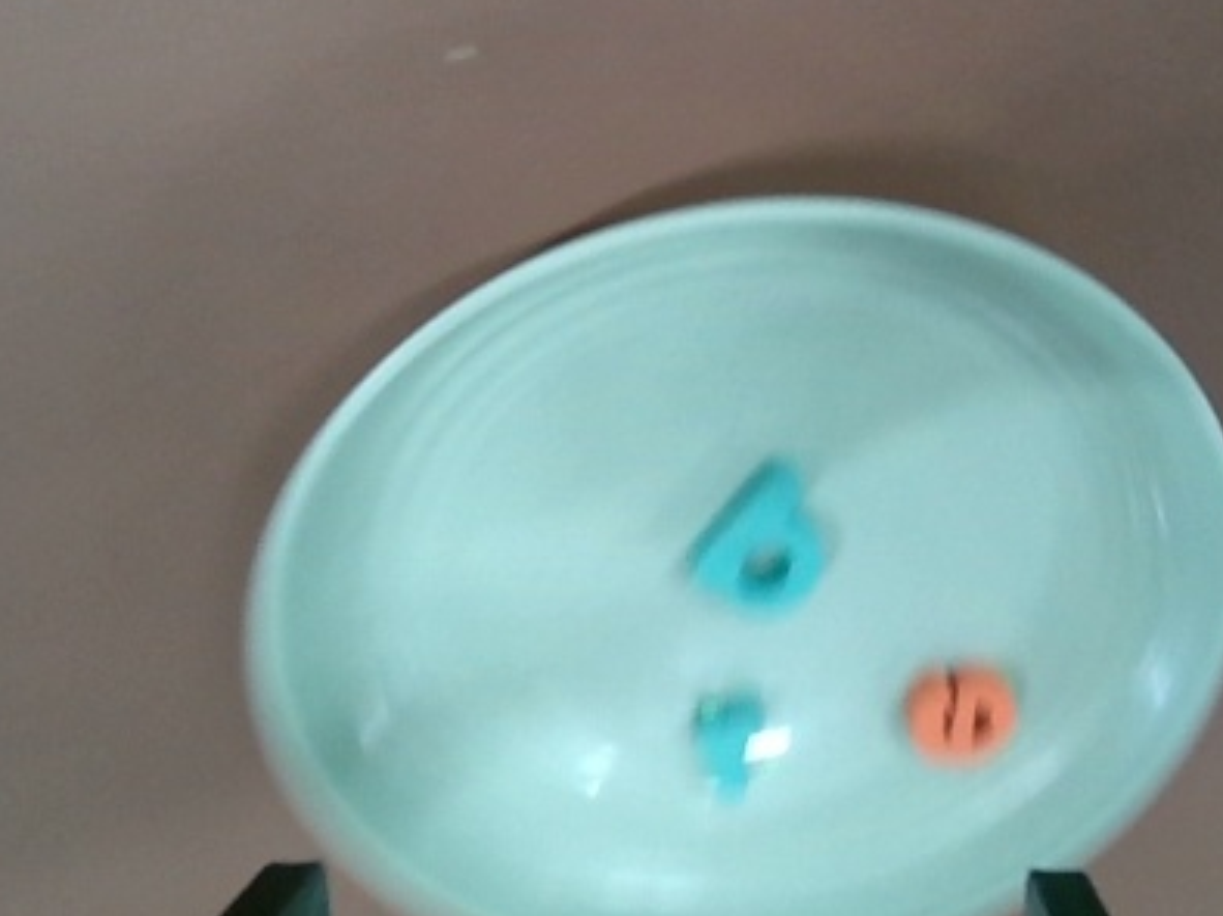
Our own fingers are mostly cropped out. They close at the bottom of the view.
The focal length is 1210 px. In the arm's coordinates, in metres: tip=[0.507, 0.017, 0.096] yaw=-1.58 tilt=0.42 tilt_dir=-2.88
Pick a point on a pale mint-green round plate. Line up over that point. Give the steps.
Pale mint-green round plate: pixel (495, 641)
Spot straight below the gripper: (654, 525)
Offset right in the picture ~ -0.036 m
Offset up in the picture ~ -0.026 m
Picture right, in the arm's axes = (cos(yaw), sin(yaw)) = (cos(-1.58), sin(-1.58)) = (-0.009, -1.000)
Picture up, in the arm's axes = (-sin(yaw), cos(yaw)) = (1.000, -0.009)
Move = offset right * picture right + offset up * picture up = -0.036 * (-0.009, -1.000) + (-0.026) * (1.000, -0.009) = (-0.026, 0.036) m
Goal = tip + move = (0.507, 0.017) + (-0.026, 0.036) = (0.481, 0.053) m
Length of the move = sqrt((-0.026)**2 + 0.036**2) = 0.044 m
Already lined up (within 0.02 m)? 0.044 >= 0.02, so no
